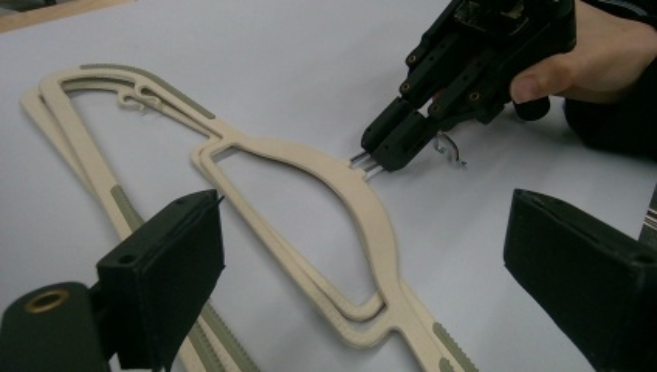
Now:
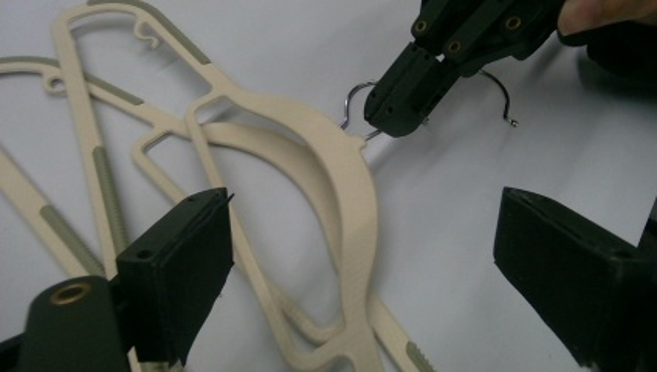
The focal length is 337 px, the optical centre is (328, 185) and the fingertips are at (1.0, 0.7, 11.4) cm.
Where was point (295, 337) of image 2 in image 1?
[340, 316]
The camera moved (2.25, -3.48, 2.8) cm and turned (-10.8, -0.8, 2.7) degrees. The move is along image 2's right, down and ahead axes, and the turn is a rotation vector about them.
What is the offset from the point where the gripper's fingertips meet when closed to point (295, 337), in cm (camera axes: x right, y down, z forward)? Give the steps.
In image 1: (340, 316)
Lens distortion: small
With the camera's turn undone = (340, 316) rotated by (10.8, 0.8, -2.7) degrees = (348, 246)
Shift in y = 246 - 337 = -91 px
Pixels from centre = 246 - 185 = 61 px
Depth = (focal length · move down - pixels from centre · move ahead) / shift = (337 · (-3.48) - 61 · 2.8) / (-91) = (-1172.76 - 170.8) / (-91) = -1343.56 / (-91) = 14.8 cm
Right of the camera = (x - centre x) · depth / focal length = (295 - 328) · 14.8 / 337 = -1.4 cm
Down from the camera = (y - centre y) · depth / focal length = (337 - 185) · 14.8 / 337 = 6.7 cm
From the fingertips = (right, down, depth) - fingertips = (-1.4, 6.7, 14.8) - (1.0, 0.7, 11.4) = (-2.4, 6.0, 3.4) cm
Between the fingers? no
